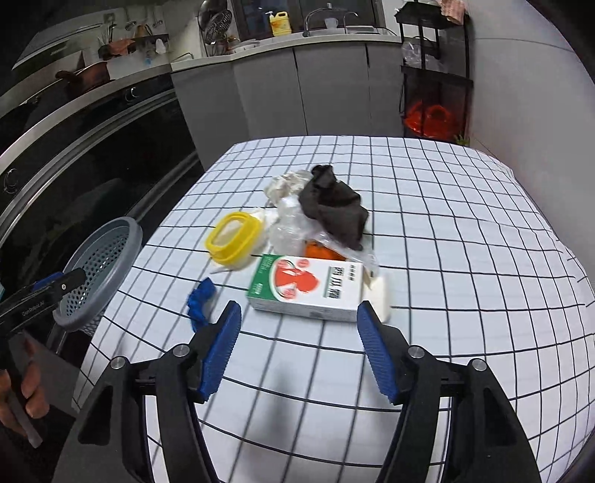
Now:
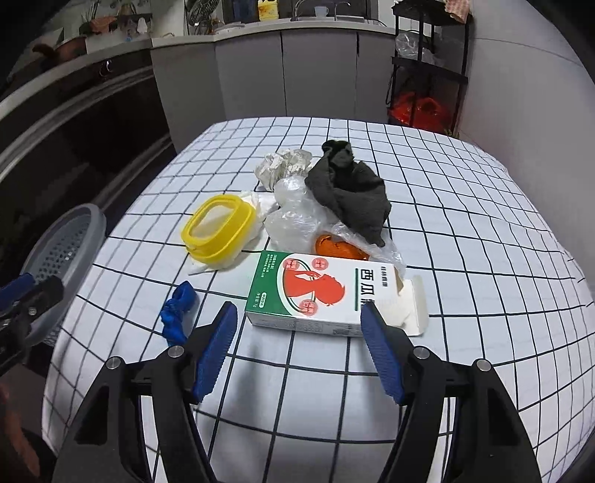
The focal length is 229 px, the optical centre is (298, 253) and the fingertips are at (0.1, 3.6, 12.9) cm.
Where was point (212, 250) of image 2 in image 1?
[226, 255]
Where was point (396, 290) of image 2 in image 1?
[362, 284]
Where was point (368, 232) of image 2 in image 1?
[346, 239]
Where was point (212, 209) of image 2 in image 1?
[229, 223]
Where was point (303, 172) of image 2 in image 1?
[300, 191]
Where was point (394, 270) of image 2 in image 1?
[362, 268]
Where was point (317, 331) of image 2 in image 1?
[298, 313]
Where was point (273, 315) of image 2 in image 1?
[266, 300]
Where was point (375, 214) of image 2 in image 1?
[350, 225]
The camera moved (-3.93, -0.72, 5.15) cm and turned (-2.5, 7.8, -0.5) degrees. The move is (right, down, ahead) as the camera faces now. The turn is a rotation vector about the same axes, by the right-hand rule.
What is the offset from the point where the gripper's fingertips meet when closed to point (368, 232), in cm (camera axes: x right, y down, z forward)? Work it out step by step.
Match in image 1: (346, 239)
Lens distortion: small
With the camera's turn undone = (346, 239) rotated by (2.5, -7.8, 0.5) degrees = (314, 230)
Shift in x = 314 - 368 = -54 px
Pixels from centre = 314 - 298 = 16 px
Depth = (focal length · move right - pixels from centre · move ahead) / shift = (229 · (-3.93) - 16 · 5.15) / (-54) = (-899.97 - 82.4) / (-54) = -982.37 / (-54) = 18.2 cm
Right of the camera = (x - centre x) · depth / focal length = (368 - 298) · 18.2 / 229 = 5.6 cm
Down from the camera = (y - centre y) · depth / focal length = (232 - 253) · 18.2 / 229 = -1.7 cm
From the fingertips = (right, down, depth) - fingertips = (5.6, -1.7, 18.2) - (0.1, 3.6, 12.9) = (5.5, -5.3, 5.3) cm
Between the fingers? no
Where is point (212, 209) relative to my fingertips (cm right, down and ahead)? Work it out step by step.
Match in image 1: (229, 223)
Lens distortion: too large to triangulate
Estimated depth ≈ 20.8 cm
Right of the camera ≈ -8.3 cm
Down from the camera ≈ -4.3 cm
From the fingertips = (right, down, depth) - fingertips = (-8.3, -4.3, 20.8) - (0.1, 3.6, 12.9) = (-8.4, -7.9, 7.9) cm
Between the fingers? no
